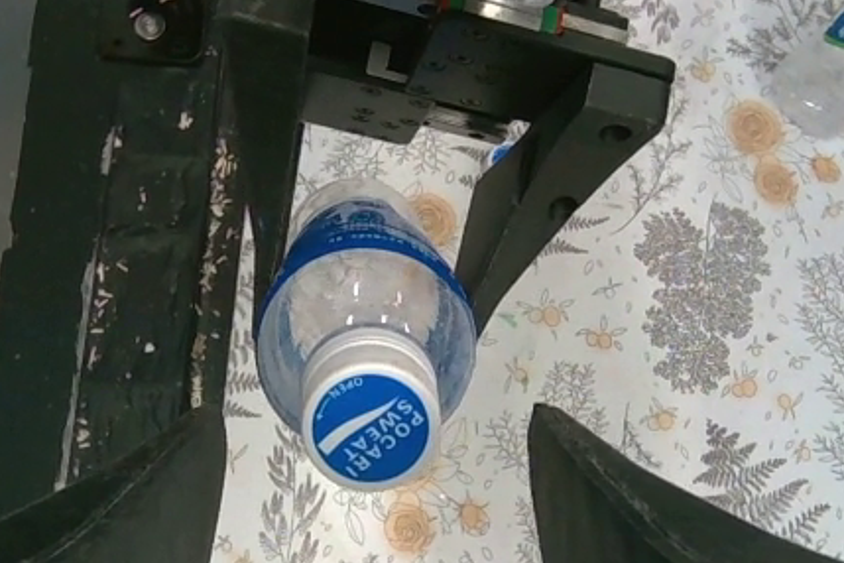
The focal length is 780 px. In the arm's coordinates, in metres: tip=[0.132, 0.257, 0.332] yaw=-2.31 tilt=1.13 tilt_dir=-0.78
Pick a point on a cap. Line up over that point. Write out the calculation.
Cap: pixel (368, 392)
Where the gripper would land: (373, 429)
Error right in the image: about -0.001 m
Error up in the image: about 0.007 m
Image right, in the arm's axes = (cos(yaw), sin(yaw)) = (cos(-2.31), sin(-2.31)) = (-0.674, -0.739)
Image up, in the arm's axes = (-sin(yaw), cos(yaw)) = (0.739, -0.674)
Move = error right * image right + error up * image up = -0.001 * (-0.674, -0.739) + 0.007 * (0.739, -0.674) = (0.006, -0.004) m
Target = tip + move = (0.132, 0.257) + (0.006, -0.004) = (0.138, 0.253) m
Distance to move = sqrt(0.006^2 + (-0.004)^2) = 0.007 m
Already lined up (within 0.02 m)? 0.007 < 0.02, so yes
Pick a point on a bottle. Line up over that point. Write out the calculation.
Bottle: pixel (368, 323)
Where the gripper would land: (373, 429)
Error right in the image: about 0.000 m
Error up in the image: about 0.027 m
Image right, in the arm's axes = (cos(yaw), sin(yaw)) = (cos(-2.31), sin(-2.31)) = (-0.674, -0.739)
Image up, in the arm's axes = (-sin(yaw), cos(yaw)) = (0.739, -0.674)
Move = error right * image right + error up * image up = 0.000 * (-0.674, -0.739) + 0.027 * (0.739, -0.674) = (0.020, -0.018) m
Target = tip + move = (0.132, 0.257) + (0.020, -0.018) = (0.152, 0.239) m
Distance to move = sqrt(0.020^2 + (-0.018)^2) = 0.027 m
Already lined up (within 0.02 m)? 0.027 >= 0.02, so no
